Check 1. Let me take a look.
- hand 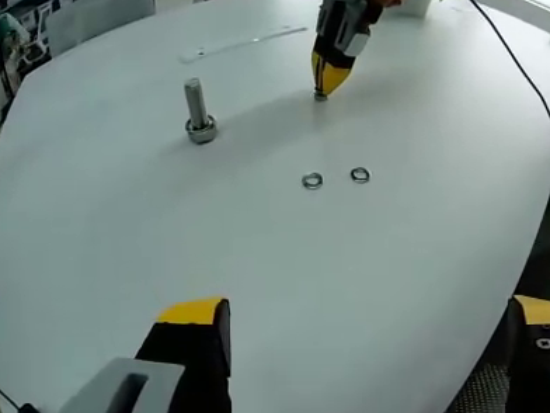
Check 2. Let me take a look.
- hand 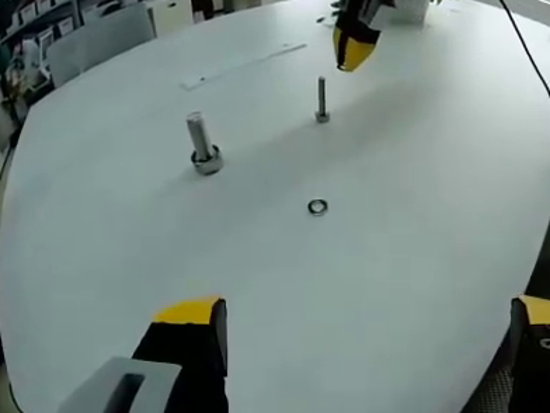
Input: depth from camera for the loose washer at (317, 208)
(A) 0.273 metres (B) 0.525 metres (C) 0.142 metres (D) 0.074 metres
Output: (A) 0.273 metres
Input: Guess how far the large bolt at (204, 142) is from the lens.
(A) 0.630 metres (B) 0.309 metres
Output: (B) 0.309 metres
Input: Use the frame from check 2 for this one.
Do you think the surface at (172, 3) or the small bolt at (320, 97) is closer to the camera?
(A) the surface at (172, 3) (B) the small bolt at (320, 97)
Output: (B) the small bolt at (320, 97)
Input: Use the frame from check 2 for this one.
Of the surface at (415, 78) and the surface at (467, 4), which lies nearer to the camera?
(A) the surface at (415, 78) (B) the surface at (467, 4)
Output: (A) the surface at (415, 78)
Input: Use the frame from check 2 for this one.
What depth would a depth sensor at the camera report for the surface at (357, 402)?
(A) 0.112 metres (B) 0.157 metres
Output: (B) 0.157 metres
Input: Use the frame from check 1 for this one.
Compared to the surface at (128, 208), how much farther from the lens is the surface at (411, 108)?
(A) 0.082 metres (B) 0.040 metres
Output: (A) 0.082 metres
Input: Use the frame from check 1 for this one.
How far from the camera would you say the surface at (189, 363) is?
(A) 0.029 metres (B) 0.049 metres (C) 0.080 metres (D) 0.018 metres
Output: (C) 0.080 metres
